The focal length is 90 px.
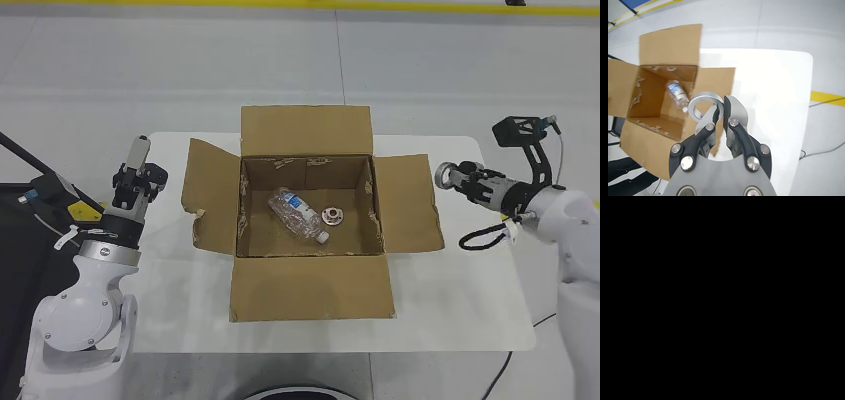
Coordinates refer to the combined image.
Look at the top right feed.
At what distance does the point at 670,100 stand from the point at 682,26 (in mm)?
358

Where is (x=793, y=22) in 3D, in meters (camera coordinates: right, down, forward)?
(0.841, -0.925, 0.985)

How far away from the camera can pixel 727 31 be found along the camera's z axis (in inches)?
47.40

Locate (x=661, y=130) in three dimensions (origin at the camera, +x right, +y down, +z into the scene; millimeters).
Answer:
(-217, 111, 310)

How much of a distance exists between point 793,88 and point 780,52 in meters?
0.164

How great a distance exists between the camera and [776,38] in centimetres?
101.3

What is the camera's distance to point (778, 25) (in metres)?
1.028

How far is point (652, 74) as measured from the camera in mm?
403

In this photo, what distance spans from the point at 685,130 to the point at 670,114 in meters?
0.263

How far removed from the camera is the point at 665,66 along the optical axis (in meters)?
0.317

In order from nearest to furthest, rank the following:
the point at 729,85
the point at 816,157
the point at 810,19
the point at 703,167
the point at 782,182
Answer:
1. the point at 703,167
2. the point at 729,85
3. the point at 782,182
4. the point at 816,157
5. the point at 810,19

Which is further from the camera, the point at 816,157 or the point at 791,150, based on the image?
the point at 816,157

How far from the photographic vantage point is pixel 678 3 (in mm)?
1614

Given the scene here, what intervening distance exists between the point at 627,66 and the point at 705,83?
1.190 ft

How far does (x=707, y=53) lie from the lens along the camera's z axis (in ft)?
1.532

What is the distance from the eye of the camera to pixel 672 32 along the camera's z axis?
29.1 cm

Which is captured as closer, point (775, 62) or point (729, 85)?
point (729, 85)
